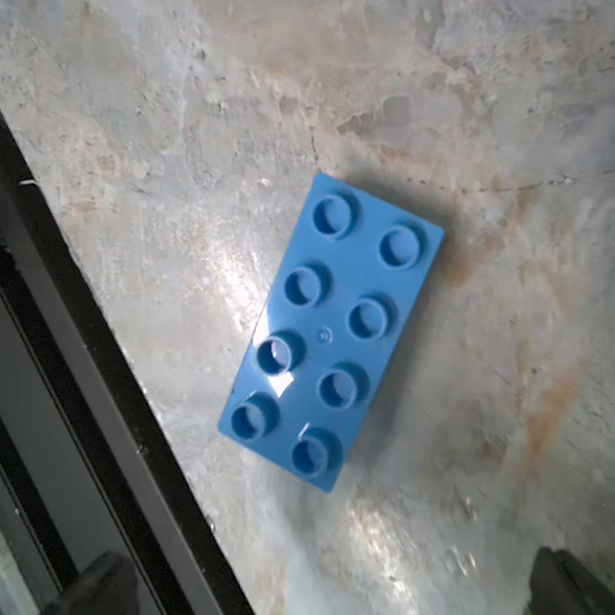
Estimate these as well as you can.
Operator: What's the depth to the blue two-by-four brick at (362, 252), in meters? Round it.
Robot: Its depth is about 0.11 m.
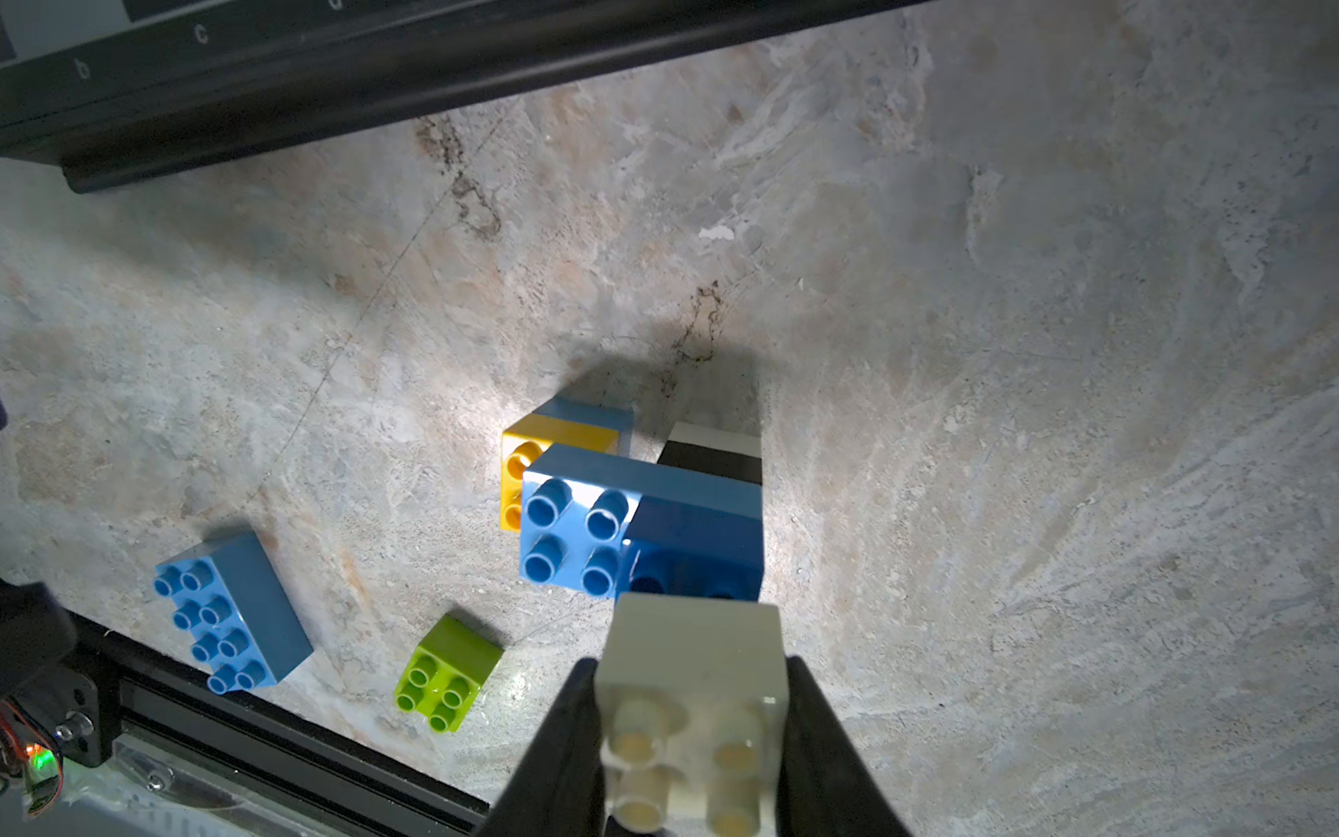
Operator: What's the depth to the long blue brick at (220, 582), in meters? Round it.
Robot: Its depth is about 0.20 m.
